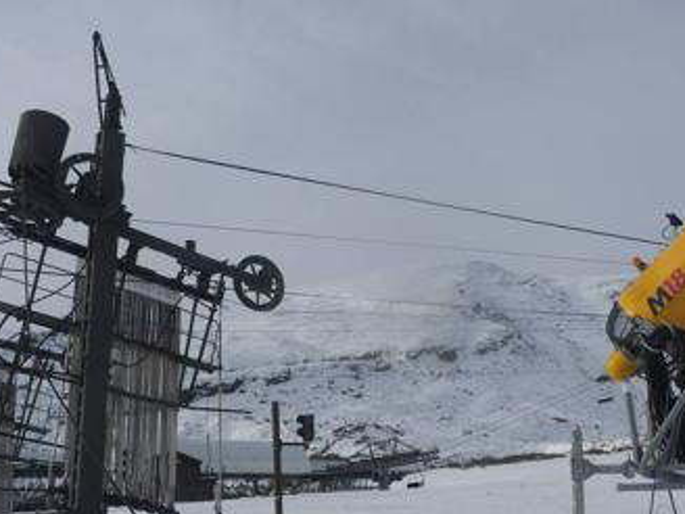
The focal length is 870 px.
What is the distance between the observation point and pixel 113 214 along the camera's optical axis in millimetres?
12880

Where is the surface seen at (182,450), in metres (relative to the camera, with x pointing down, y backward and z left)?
(12.23, -55.50, 9.99)

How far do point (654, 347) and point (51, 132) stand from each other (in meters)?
8.78

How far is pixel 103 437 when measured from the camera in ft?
39.6

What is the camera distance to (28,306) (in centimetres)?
1296

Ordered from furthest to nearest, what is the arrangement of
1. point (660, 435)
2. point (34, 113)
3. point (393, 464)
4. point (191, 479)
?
point (393, 464) → point (191, 479) → point (34, 113) → point (660, 435)

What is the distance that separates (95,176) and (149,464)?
171 inches

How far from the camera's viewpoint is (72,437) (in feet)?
41.6

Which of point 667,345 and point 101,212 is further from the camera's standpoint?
point 101,212

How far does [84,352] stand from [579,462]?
756cm

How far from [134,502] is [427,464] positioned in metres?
62.9

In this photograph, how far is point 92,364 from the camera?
39.6ft

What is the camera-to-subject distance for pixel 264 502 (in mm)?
35083

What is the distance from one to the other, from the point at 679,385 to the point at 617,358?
0.82 m

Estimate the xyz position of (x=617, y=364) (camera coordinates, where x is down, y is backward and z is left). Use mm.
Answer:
(1032, -8087, -2631)

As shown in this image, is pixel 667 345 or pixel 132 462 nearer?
pixel 667 345

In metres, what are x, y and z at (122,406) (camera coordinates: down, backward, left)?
(2.23, -13.15, 3.24)

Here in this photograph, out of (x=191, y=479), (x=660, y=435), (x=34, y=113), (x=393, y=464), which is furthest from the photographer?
(x=393, y=464)

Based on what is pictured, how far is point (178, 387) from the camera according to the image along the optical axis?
1401 cm

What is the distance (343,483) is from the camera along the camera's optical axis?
62.1 meters

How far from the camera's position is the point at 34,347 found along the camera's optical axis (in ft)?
45.9

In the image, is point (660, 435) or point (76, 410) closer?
point (660, 435)

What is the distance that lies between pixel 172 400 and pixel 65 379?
1.97m
